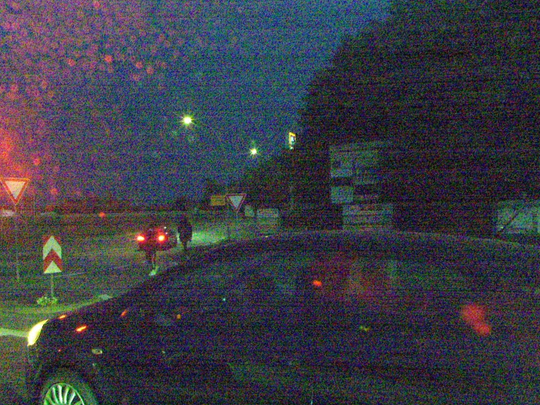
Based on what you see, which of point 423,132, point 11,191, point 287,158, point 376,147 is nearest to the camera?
point 11,191

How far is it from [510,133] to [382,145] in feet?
17.8

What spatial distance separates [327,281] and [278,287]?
563 mm

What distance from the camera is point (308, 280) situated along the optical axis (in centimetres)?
258

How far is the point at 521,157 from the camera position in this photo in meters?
18.6

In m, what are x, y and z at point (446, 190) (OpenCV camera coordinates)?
(7.57, -0.46, 22.45)

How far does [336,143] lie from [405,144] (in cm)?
477

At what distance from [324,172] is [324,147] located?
5.55ft

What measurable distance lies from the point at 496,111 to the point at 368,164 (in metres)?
6.42

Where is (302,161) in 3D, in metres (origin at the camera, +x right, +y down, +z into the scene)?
(1.65, -2.09, 26.72)

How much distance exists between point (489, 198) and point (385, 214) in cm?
467

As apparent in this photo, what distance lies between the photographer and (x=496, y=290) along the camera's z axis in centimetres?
215

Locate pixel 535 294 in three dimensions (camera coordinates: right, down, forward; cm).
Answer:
(106, 37, 212)

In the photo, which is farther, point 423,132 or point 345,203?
point 345,203

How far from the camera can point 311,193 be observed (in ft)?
88.0

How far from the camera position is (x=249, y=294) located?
4.16 metres

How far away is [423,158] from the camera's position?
22775 mm

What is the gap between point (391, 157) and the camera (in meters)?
22.2

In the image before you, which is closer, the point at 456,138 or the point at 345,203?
the point at 456,138

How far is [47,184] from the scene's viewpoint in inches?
517

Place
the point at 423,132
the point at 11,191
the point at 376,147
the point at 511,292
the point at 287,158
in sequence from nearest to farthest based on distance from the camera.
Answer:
the point at 511,292 → the point at 11,191 → the point at 423,132 → the point at 376,147 → the point at 287,158

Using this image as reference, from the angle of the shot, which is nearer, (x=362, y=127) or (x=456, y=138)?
(x=456, y=138)

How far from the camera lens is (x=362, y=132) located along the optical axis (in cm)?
2637
